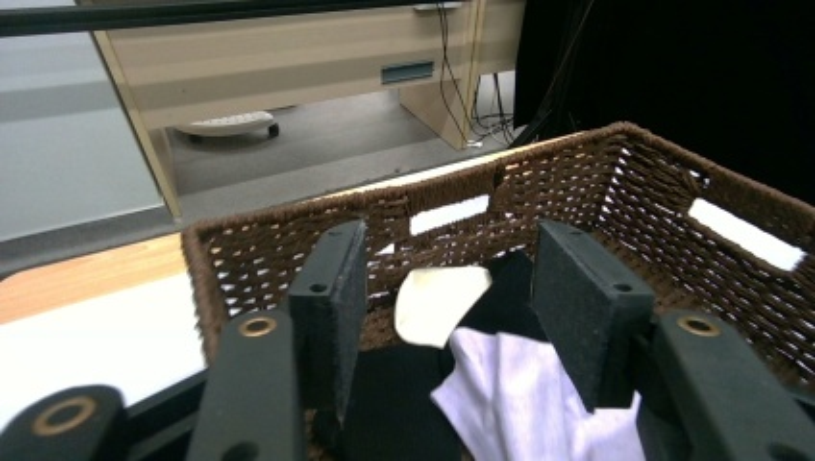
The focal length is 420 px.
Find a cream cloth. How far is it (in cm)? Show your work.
Position in the image: (437, 296)
Opposite edges: (408, 276), (461, 317)
Size in pixels = sqrt((461 - 408)**2 + (317 - 276)**2) = 67 px
Physical size ~ 5.4 cm
Depth = focal length * physical size / size in pixels = 420 * 5.4 / 67 = 33.9 cm
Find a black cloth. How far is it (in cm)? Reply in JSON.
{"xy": [385, 394], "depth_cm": 28.3}
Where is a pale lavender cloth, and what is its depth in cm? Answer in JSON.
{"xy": [529, 394], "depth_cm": 25.5}
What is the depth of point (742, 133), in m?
1.089
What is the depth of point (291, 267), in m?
0.300
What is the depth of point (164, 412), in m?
0.061
